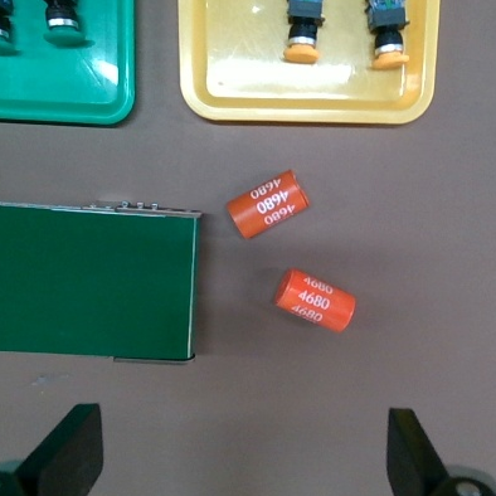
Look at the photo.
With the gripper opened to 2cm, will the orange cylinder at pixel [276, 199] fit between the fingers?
No.
